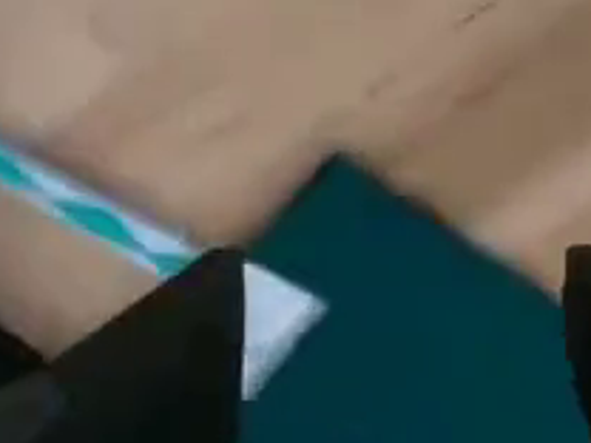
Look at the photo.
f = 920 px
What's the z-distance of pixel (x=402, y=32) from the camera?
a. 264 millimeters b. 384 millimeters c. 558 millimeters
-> a
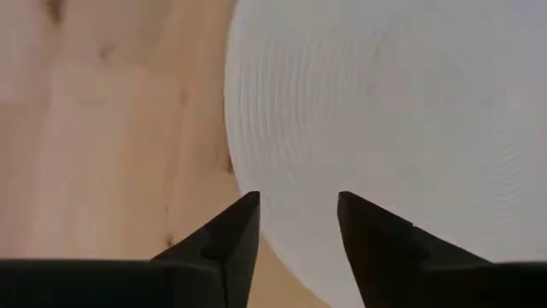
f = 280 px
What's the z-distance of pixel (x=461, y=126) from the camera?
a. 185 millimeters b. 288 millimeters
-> a
